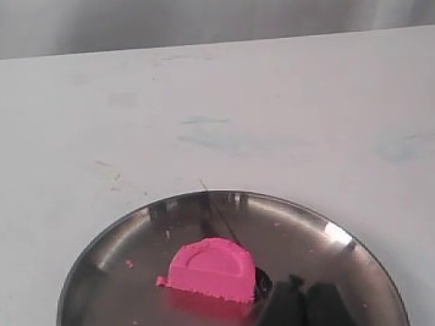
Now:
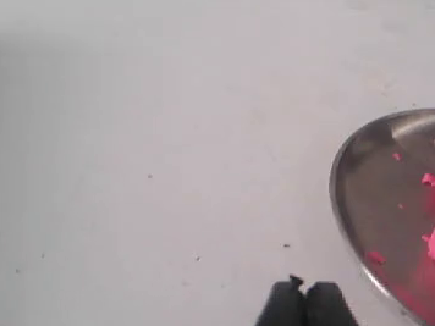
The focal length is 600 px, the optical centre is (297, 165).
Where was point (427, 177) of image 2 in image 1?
[160, 280]
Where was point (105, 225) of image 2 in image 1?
out of view
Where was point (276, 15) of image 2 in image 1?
out of view
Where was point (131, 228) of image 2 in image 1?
out of view
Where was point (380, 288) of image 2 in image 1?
out of view
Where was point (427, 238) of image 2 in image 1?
out of view
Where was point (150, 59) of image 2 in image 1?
out of view
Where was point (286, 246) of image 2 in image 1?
out of view
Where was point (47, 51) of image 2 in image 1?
out of view
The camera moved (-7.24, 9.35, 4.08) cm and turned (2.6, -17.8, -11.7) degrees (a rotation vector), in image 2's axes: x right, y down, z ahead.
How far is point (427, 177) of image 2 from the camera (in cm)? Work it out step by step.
Match in image 1: (160, 280)
Lens distortion: small
With the camera's turn undone = (160, 280) rotated by (-2.6, 17.8, 11.7) degrees = (324, 294)
Shift in y = 294 - 177 = 117 px
Pixels from centre = 294 - 165 = 129 px
Depth = (focal length · move down - pixels from centre · move ahead) / shift = (600 · 9.35 - 129 · 4.08) / 117 = (5610 - 526.32) / 117 = 5083.68 / 117 = 43.5 cm
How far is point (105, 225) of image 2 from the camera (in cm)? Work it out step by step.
Match in image 1: out of view, so can't triangulate
Depth ≈ 35.1 cm
